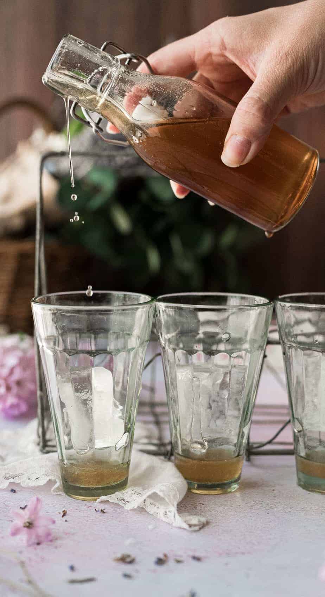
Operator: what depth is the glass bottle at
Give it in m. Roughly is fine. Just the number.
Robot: 0.64
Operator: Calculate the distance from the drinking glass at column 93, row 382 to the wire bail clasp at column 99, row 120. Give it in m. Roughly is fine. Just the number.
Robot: 0.19
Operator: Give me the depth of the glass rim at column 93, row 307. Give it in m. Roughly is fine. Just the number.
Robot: 0.62
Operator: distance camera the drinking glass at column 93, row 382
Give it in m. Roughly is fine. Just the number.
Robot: 0.64
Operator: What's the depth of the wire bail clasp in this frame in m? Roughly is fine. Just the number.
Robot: 0.70
